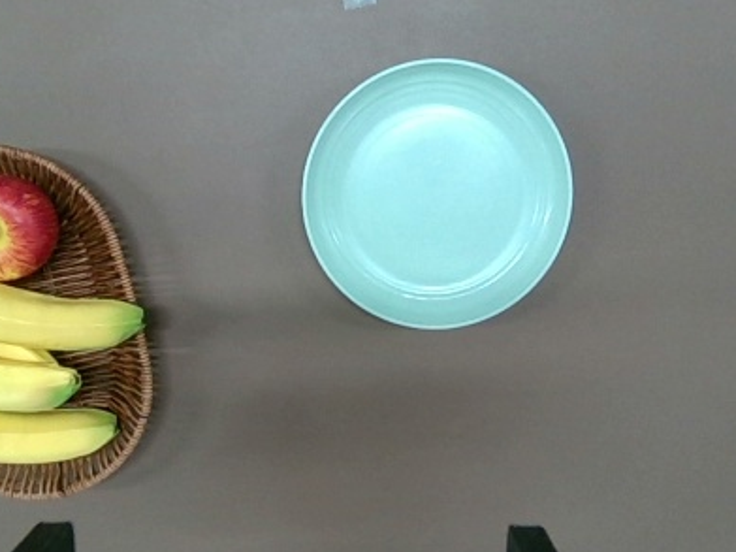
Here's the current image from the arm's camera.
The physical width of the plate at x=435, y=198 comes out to 0.197 metres.
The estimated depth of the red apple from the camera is 0.499 metres.
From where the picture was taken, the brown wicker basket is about 0.565 metres away.
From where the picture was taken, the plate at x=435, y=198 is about 0.554 metres away.
